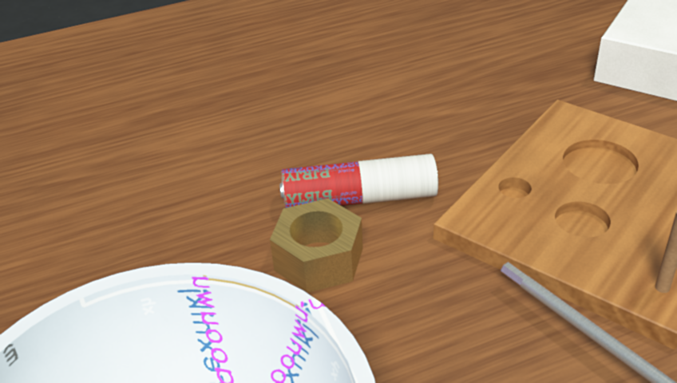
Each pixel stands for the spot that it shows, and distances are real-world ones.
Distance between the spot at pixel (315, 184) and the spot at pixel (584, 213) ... 0.112 meters
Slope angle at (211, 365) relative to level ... 57 deg
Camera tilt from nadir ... 51 deg
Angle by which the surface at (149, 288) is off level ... 84 deg
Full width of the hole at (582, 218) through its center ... 0.022 meters
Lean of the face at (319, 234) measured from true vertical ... 0 deg
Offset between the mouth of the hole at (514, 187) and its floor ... 0.006 meters
